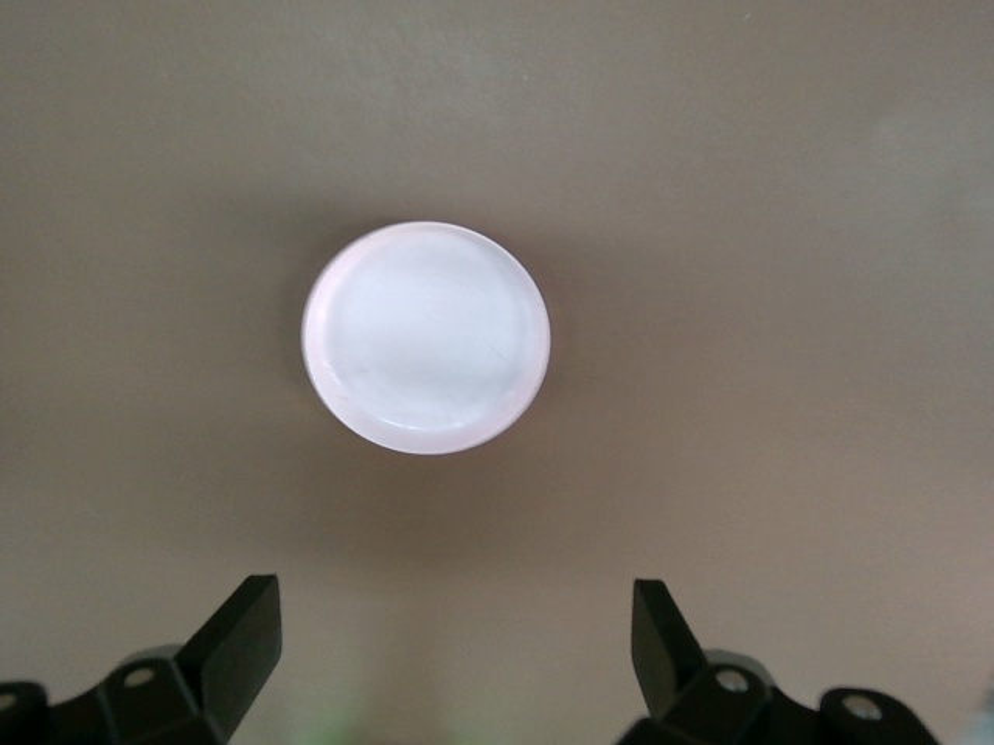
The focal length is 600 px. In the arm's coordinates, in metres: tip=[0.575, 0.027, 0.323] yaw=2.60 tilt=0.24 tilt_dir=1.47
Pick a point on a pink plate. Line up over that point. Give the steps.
Pink plate: pixel (426, 339)
Where the gripper would land: (438, 317)
Offset right in the picture ≈ -0.010 m
Offset up in the picture ≈ -0.016 m
Picture right, in the arm's axes = (cos(yaw), sin(yaw)) = (cos(2.60), sin(2.60)) = (-0.857, 0.516)
Picture up, in the arm's axes = (-sin(yaw), cos(yaw)) = (-0.516, -0.857)
Move = offset right × picture right + offset up × picture up = -0.010 × (-0.857, 0.516) + (-0.016) × (-0.516, -0.857) = (0.017, 0.009) m
Goal = tip + move = (0.575, 0.027) + (0.017, 0.009) = (0.592, 0.036) m
Length of the move = √(0.017² + 0.009²) = 0.019 m
Lined up to begin with (within 0.02 m)? 0.019 < 0.02, so yes
